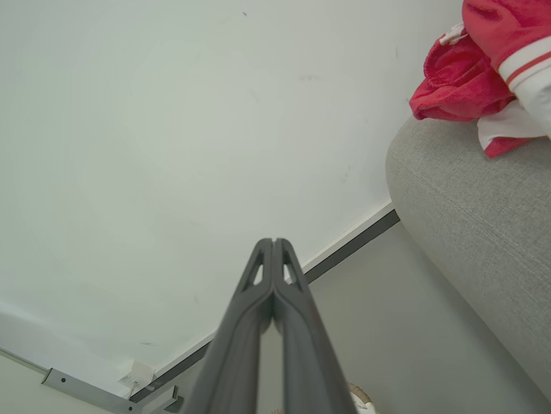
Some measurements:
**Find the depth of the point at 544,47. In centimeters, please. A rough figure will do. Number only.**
17

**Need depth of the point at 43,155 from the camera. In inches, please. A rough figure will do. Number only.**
25

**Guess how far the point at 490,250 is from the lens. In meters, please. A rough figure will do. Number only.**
0.23

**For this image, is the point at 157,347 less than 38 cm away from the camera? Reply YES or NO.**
NO.

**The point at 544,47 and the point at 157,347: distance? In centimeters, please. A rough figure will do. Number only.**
111

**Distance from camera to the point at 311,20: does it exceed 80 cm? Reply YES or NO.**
NO.

